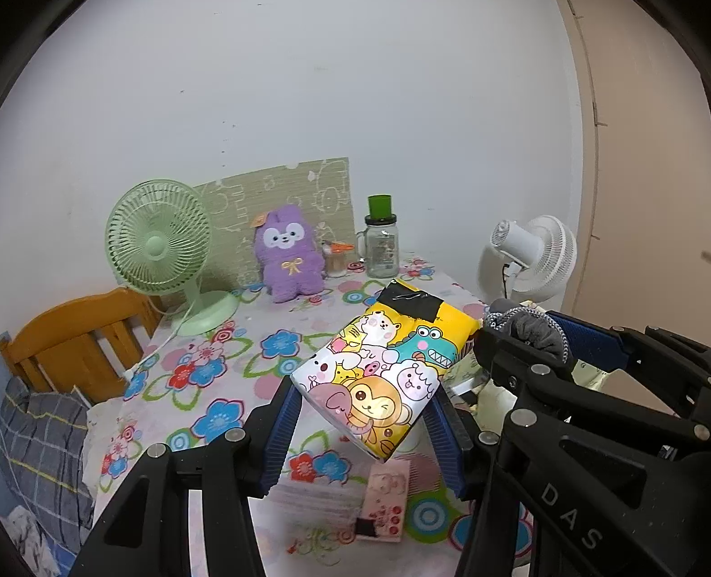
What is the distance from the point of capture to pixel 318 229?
0.70 m

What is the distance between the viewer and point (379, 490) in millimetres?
213

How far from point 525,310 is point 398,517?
8.39 inches

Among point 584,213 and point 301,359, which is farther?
point 584,213

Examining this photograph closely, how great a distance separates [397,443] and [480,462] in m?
0.03

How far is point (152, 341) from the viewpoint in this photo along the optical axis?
491mm

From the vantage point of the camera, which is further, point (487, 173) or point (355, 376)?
point (487, 173)

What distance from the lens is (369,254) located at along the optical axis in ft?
2.04

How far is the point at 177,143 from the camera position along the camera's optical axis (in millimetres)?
491

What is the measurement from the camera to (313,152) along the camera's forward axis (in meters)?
0.61

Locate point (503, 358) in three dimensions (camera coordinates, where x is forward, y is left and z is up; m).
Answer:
(0.097, -0.059, -0.027)

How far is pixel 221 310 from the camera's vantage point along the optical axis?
0.55 meters

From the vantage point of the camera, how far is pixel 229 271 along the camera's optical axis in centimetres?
66.4

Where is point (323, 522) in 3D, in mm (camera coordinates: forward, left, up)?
(192, 31, -219)

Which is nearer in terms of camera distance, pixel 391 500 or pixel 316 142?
pixel 391 500

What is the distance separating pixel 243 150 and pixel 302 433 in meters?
0.60

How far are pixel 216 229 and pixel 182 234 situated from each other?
0.22m

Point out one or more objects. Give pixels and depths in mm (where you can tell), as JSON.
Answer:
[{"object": "pink card", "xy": [388, 500], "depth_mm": 202}, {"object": "cartoon-printed tissue pack", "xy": [379, 370], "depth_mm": 103}, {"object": "wooden chair", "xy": [72, 338]}, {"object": "purple plush toy", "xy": [289, 257], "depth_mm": 575}, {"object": "green desk fan", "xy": [163, 248], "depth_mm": 385}]
